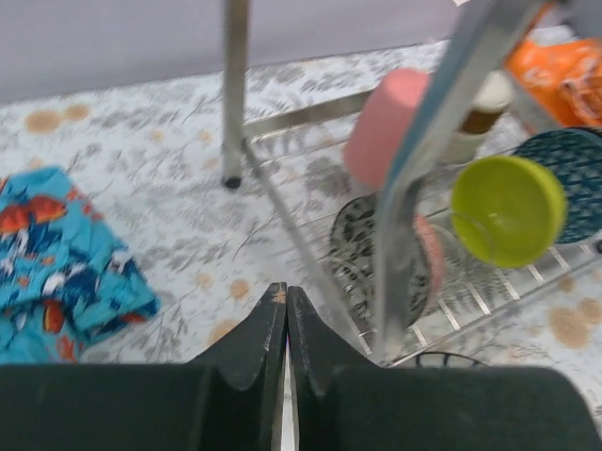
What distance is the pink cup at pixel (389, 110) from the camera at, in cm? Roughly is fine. 38 centimetres.
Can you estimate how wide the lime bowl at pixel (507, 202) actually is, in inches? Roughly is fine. 4 inches.
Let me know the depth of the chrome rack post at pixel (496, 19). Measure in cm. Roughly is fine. 12 centimetres.
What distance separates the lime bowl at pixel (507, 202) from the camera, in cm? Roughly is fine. 41 centimetres.
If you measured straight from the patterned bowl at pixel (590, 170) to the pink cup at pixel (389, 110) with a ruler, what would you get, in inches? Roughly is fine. 8 inches.
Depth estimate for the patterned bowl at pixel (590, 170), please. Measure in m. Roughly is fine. 0.39 metres.
